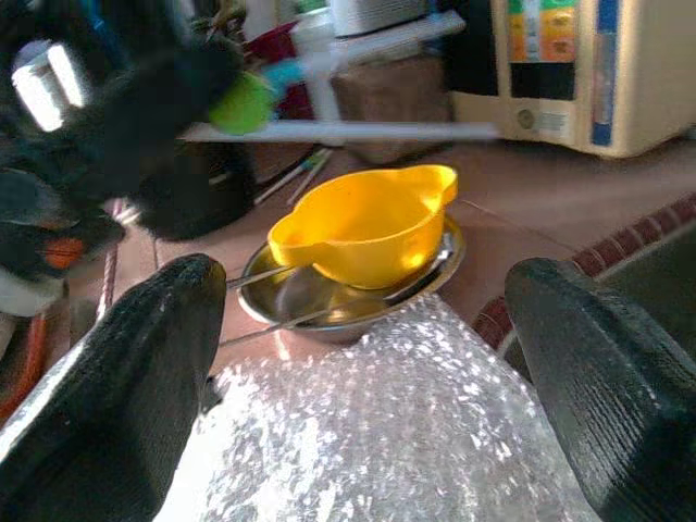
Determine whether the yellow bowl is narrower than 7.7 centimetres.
no
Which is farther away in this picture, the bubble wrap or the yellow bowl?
yellow bowl
